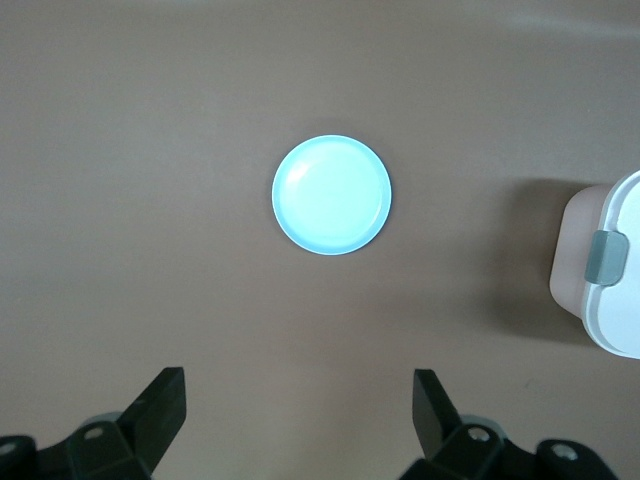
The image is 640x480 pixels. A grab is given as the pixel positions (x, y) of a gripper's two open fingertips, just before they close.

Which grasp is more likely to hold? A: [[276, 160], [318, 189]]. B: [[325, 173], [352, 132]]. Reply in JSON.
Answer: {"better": "A", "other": "slips"}

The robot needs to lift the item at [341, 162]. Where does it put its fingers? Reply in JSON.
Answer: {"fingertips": [[333, 175], [337, 130]]}

